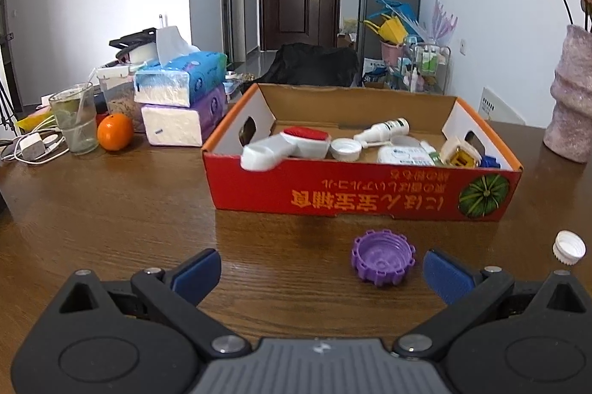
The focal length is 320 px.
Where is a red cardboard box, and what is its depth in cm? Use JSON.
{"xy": [359, 195], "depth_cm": 30.7}
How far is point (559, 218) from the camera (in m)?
0.32
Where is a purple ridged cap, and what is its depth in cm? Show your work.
Location: (383, 257)
Edges: (352, 246), (410, 268)
Apparent size = √((410 - 352)² + (268 - 246)²) = 62 px
Real size ≈ 5.2 cm
Depth = focal length × real size / apparent size = 320 × 5.2 / 62 = 26.8 cm
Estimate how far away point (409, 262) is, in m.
0.25
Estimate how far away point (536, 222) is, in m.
0.32
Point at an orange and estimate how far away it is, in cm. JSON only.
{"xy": [115, 131], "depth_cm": 41.3}
